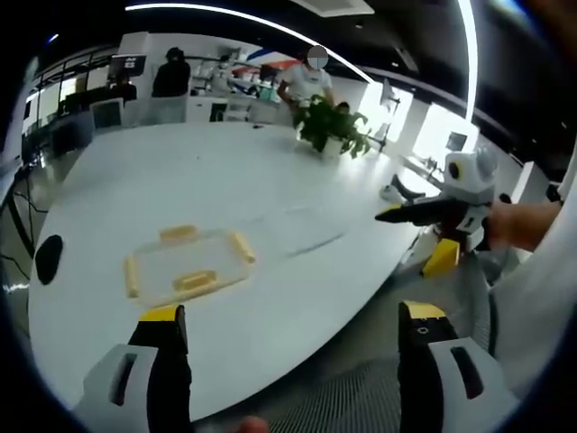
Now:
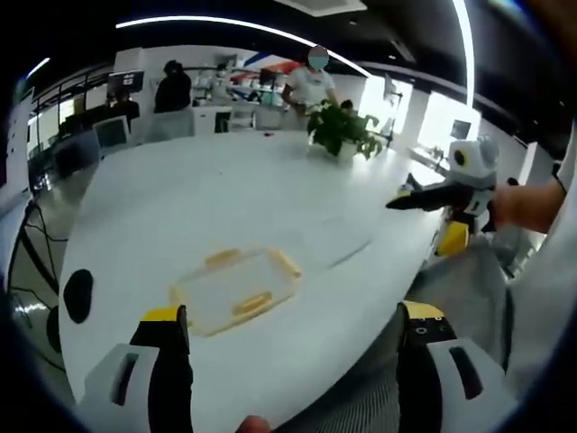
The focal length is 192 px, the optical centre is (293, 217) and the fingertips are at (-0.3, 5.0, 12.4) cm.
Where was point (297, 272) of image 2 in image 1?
[250, 257]
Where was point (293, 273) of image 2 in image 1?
[246, 258]
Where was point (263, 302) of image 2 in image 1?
[207, 281]
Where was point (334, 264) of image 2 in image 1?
[296, 253]
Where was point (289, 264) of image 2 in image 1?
[244, 248]
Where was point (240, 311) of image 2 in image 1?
[181, 287]
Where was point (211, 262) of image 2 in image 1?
[166, 236]
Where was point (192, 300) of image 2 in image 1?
[142, 271]
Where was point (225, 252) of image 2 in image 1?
[180, 227]
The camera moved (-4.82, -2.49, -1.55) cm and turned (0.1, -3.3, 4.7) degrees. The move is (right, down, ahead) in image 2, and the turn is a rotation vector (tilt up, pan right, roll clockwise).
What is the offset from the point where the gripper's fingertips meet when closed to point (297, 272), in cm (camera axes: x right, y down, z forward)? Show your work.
Same point in image 1: (250, 257)
Lens distortion: small
With the camera's turn undone = (250, 257) rotated by (-0.1, 3.3, -4.7) degrees = (265, 260)
Shift in x = 265 - 297 = -32 px
Pixels from centre = 265 - 293 = -28 px
Depth = (focal length · move right - pixels from centre · move ahead) / shift = (192 · (-4.82) - (-28) · (-1.55)) / (-32) = (-925.44 - 43.4) / (-32) = -968.84 / (-32) = 30.3 cm
Right of the camera ≈ 0.6 cm
Down from the camera ≈ 9.0 cm
Offset = (right, down, depth) - fingertips = (0.6, 9.0, 30.3) - (-0.3, 5.0, 12.4) = (0.9, 4.0, 17.9) cm
If I closed now, would that point be between the fingertips? no
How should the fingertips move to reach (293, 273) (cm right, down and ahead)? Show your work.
Same point in image 1: (246, 258)
Lens distortion: small
With the camera's turn undone = (246, 258) rotated by (-0.1, 3.3, -4.7) degrees = (261, 261)
Shift in x = 261 - 293 = -32 px
Pixels from centre = 261 - 293 = -32 px
Depth = (focal length · move right - pixels from centre · move ahead) / shift = (192 · (-4.82) - (-32) · (-1.55)) / (-32) = (-925.44 - 49.6) / (-32) = -975.04 / (-32) = 30.5 cm
Right of the camera ≈ 0.0 cm
Down from the camera ≈ 9.2 cm
Offset = (right, down, depth) - fingertips = (0.0, 9.2, 30.5) - (-0.3, 5.0, 12.4) = (0.3, 4.2, 18.1) cm
If I closed now, would that point be between the fingertips? no
